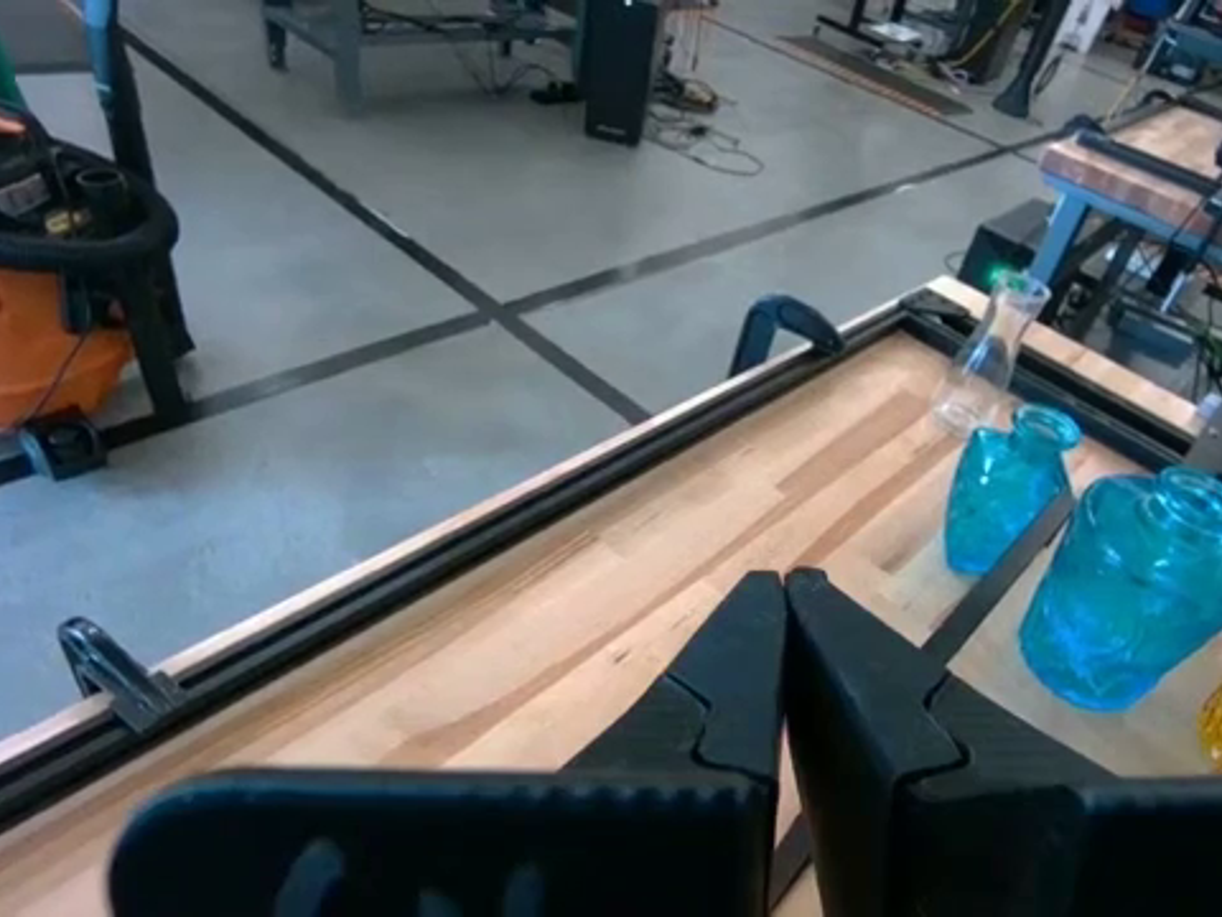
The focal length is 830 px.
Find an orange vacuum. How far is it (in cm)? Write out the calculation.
Position in the image: (31, 227)
Endpoints: (4, 431), (39, 125)
Size in the image = √((39 - 4)² + (431 - 125)²) = 308 px
Real size ≈ 54.8 cm
Distance = focal length · real size / size in the image = 830 · 54.8 / 308 = 147.7 cm
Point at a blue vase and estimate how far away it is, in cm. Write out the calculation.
Position in the image: (1151, 582)
Endpoints: (1075, 513), (1191, 651)
Size in the image = √((1191 - 1075)² + (651 - 513)²) = 180 px
Real size ≈ 6.5 cm
Distance = focal length · real size / size in the image = 830 · 6.5 / 180 = 30.0 cm
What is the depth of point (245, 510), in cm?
160.3
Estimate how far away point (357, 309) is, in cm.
221.8
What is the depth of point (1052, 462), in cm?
54.2
